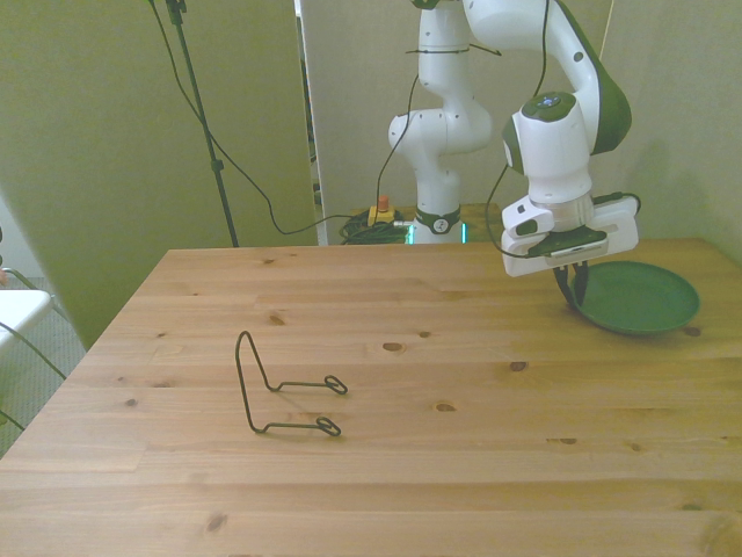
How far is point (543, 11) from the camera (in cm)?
68.4
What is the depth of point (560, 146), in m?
0.575
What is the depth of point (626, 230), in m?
0.659
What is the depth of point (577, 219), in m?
0.632
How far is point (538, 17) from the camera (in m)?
0.686
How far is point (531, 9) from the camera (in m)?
0.686
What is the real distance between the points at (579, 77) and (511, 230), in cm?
25.5
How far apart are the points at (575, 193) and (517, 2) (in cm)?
31.7
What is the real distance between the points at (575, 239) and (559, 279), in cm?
7.6
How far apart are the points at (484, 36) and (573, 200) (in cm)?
32.6
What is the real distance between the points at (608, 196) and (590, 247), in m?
0.078
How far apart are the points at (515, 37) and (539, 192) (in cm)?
27.8
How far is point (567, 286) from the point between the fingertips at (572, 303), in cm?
4.9
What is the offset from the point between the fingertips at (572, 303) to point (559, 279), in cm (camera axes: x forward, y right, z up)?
-3.8, -3.7, 4.1
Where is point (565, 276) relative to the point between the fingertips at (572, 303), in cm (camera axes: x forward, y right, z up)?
-4.1, -2.9, 4.5
